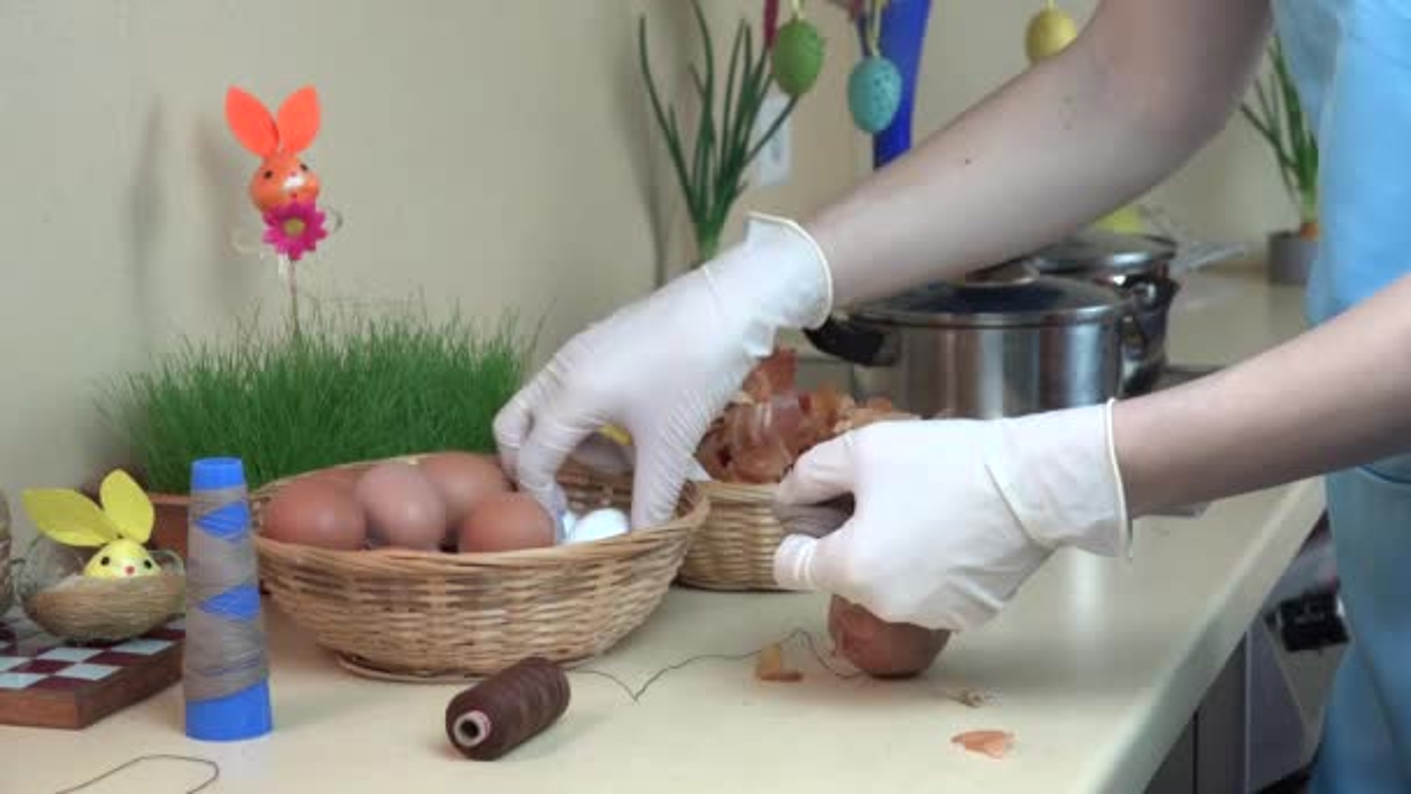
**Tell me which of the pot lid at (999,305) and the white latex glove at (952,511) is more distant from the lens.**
pot lid

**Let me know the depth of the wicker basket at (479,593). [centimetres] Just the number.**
163

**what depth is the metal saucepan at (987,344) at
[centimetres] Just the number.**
210

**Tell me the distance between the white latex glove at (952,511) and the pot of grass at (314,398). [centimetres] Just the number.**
49

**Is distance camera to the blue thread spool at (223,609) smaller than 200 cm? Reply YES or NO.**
YES

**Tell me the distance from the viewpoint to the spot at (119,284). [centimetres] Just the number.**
182

